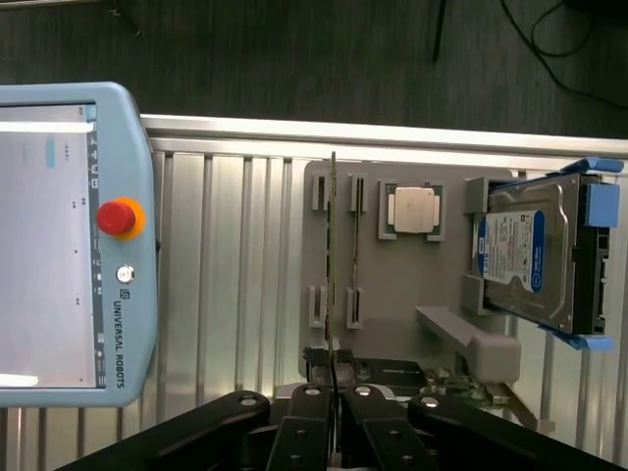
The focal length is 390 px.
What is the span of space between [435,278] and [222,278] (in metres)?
0.214

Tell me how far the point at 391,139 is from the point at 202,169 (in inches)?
7.55

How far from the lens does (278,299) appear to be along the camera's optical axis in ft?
1.284

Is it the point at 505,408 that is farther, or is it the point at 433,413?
the point at 505,408

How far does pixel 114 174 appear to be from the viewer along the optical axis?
1.123 ft

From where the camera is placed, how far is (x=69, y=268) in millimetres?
352

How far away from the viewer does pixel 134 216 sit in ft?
1.103

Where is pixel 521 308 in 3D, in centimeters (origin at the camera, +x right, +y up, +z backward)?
(15.9, -5.2, -29.2)

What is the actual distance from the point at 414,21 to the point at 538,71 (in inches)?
17.41

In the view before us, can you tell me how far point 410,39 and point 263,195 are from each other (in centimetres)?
110.2

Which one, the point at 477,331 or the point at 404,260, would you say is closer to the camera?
the point at 477,331

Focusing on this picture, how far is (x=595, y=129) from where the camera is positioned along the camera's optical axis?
1273 millimetres

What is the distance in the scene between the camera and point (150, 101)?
1205 mm

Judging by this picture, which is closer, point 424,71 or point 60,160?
point 60,160

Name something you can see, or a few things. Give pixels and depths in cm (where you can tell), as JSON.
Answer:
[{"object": "blue-labelled hard drive", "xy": [525, 255], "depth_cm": 28.7}, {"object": "tray", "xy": [392, 295], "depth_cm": 38.5}, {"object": "pendant", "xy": [123, 315], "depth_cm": 34.6}, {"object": "table", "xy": [226, 255], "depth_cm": 39.0}, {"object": "ram", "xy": [334, 255]}, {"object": "square silver processor", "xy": [412, 209], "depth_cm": 37.0}]

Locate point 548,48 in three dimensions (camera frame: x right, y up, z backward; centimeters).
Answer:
(77.8, 63.5, -126.5)

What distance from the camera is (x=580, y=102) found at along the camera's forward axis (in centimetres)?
127.0

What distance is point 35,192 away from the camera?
13.76 inches
